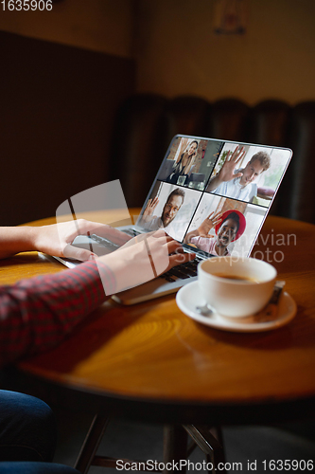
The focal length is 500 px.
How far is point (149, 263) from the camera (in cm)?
67.4
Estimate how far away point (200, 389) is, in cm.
49.9
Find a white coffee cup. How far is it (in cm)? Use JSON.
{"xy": [236, 284], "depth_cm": 54.7}
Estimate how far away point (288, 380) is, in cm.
51.1
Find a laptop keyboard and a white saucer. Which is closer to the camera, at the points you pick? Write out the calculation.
Laptop keyboard: pixel (169, 274), depth ≈ 69.8 cm
White saucer: pixel (233, 323), depth ≈ 56.7 cm
Compare the depths: 56.7 < 69.8
Answer: white saucer
